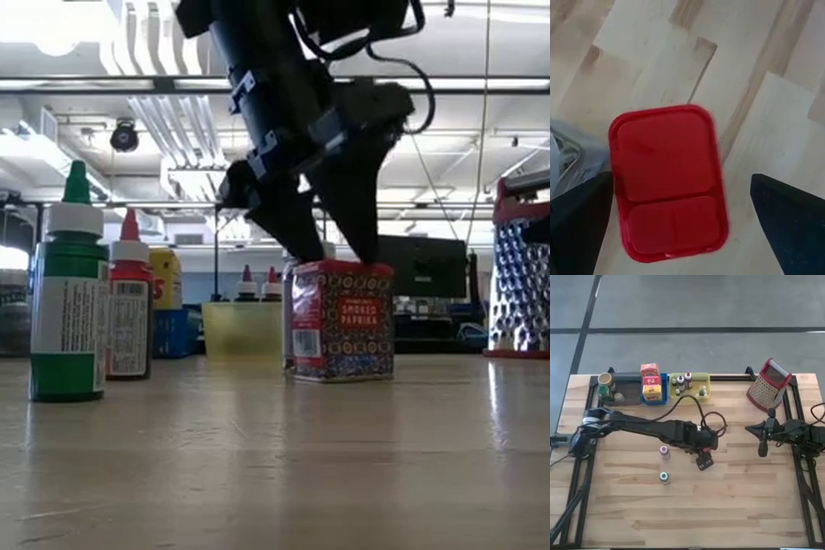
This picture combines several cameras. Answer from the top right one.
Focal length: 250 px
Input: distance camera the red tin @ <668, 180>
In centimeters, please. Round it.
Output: 11 cm
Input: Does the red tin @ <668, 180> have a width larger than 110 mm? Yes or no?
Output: no
